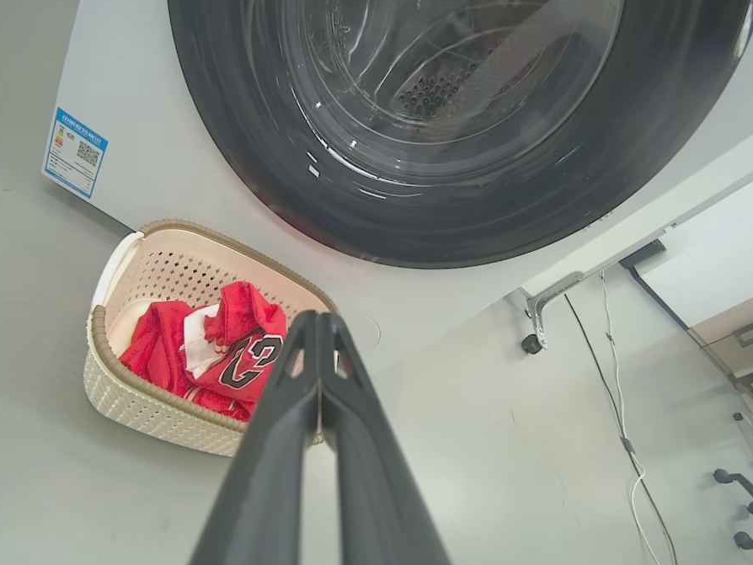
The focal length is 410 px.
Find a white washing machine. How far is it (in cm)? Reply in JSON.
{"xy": [410, 117], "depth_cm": 44.9}
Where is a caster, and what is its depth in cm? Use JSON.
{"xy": [530, 342], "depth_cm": 120.5}
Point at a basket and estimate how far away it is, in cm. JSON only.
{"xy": [174, 262], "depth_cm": 50.4}
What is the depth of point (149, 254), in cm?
47.2
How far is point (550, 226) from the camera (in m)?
0.408
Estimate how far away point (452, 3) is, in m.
0.378
